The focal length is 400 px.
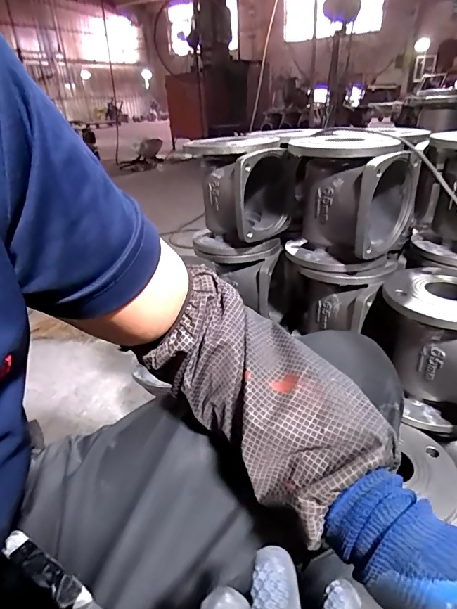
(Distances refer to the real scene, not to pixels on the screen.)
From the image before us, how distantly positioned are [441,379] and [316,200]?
0.34 metres

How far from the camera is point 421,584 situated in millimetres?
186

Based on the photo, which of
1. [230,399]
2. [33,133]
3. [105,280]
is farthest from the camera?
[230,399]

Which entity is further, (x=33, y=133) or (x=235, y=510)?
(x=235, y=510)

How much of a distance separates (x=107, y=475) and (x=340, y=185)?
1.693 feet

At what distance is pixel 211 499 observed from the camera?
0.30 m

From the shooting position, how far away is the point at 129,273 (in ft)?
0.79

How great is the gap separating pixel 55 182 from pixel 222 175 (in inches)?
21.64

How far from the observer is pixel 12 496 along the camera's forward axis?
221 millimetres

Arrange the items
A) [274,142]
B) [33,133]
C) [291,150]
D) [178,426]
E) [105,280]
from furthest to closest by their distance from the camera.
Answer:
1. [274,142]
2. [291,150]
3. [178,426]
4. [105,280]
5. [33,133]

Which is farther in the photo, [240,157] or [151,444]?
[240,157]

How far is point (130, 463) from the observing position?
33.0 centimetres

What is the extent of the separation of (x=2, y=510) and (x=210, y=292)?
0.18 meters

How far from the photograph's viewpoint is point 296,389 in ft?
0.87

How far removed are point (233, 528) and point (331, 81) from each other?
2813mm

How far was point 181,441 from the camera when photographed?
327 millimetres

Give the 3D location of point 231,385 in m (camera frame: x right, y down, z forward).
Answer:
(0.002, 0.058, 0.283)

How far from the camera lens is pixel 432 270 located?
2.155ft

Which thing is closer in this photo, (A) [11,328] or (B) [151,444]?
(A) [11,328]

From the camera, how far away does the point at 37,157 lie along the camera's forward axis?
7.21 inches

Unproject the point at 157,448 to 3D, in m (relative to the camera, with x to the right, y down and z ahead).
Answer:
(-0.059, 0.121, 0.333)

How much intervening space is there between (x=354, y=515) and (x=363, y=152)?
508 millimetres

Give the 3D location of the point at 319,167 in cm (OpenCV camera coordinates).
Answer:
(14.9, -22.5, 65.1)
